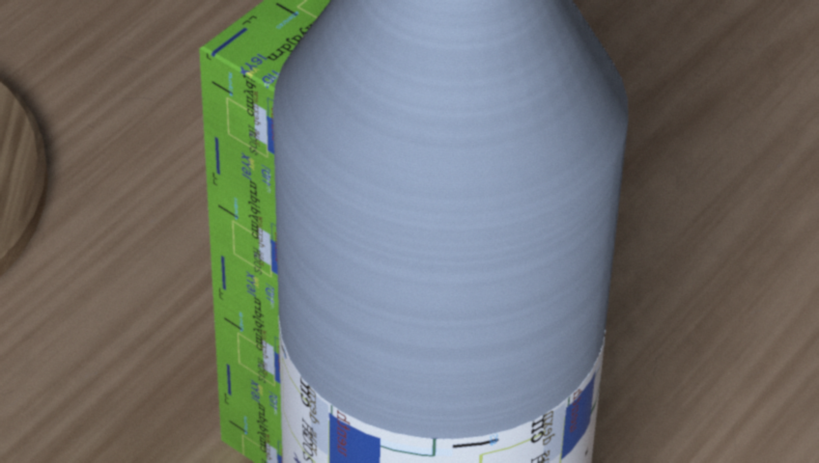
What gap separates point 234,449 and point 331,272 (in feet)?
0.776

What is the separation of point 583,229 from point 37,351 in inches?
12.35

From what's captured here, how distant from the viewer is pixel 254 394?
81.7cm

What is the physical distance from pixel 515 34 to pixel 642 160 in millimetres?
368

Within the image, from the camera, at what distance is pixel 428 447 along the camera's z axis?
2.146 ft

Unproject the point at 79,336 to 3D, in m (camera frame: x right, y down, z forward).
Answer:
(-0.115, 0.036, 0.882)

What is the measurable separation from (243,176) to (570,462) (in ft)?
0.445

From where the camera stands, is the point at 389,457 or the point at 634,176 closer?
the point at 389,457

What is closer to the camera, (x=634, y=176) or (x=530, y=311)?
(x=530, y=311)

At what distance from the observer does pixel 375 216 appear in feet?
1.965

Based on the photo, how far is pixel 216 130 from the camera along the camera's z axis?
0.742 metres

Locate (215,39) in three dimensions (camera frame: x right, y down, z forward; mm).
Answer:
(-55, -55, 725)

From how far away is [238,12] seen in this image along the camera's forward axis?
3.291 feet

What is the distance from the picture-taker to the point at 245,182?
748 millimetres

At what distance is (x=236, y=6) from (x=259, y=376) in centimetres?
24.1

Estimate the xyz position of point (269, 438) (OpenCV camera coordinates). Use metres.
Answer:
(-0.046, 0.068, 0.826)

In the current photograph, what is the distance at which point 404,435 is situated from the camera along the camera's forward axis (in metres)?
0.652

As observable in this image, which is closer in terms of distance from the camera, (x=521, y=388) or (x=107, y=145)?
(x=521, y=388)

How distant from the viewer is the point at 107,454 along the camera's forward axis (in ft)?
2.772

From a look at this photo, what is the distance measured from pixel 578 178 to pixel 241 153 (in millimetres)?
163

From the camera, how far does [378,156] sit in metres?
0.595
